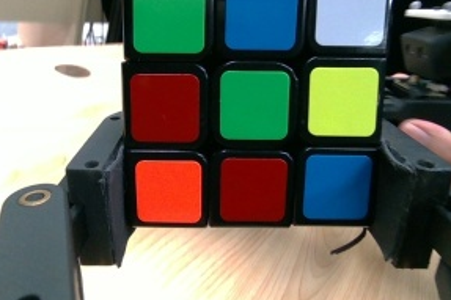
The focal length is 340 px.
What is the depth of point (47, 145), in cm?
30.9
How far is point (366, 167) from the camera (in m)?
0.080
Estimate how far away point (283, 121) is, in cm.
7.9
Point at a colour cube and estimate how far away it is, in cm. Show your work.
Position in the image: (255, 41)
Opposite edges: (123, 95), (381, 95)
Span in the image = 381 - 123 = 258 px
Physical span ≈ 5.9 cm
Distance from the camera = focal length · physical span / span in the image = 340 · 5.9 / 258 = 7.8 cm
